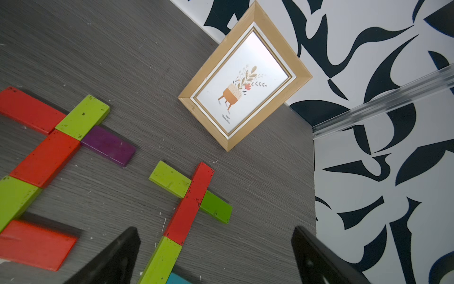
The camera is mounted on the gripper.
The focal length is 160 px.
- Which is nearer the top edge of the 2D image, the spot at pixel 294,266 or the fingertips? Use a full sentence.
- The fingertips are nearer the top of the 2D image than the spot at pixel 294,266.
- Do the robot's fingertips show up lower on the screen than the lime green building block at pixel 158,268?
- No.
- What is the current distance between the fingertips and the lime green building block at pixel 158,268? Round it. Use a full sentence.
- The straight-line distance between the gripper tips and the lime green building block at pixel 158,268 is 16 cm.
